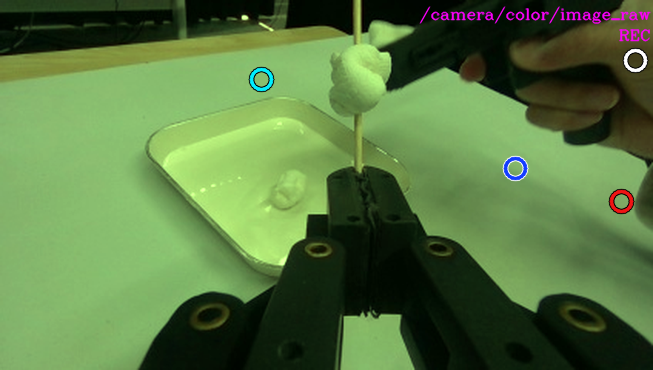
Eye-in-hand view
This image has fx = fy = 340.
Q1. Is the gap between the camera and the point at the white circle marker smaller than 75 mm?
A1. No

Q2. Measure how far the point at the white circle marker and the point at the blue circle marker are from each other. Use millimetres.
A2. 186

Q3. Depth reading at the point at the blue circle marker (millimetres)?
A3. 341

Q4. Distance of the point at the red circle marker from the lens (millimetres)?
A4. 337

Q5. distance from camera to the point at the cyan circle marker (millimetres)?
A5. 371

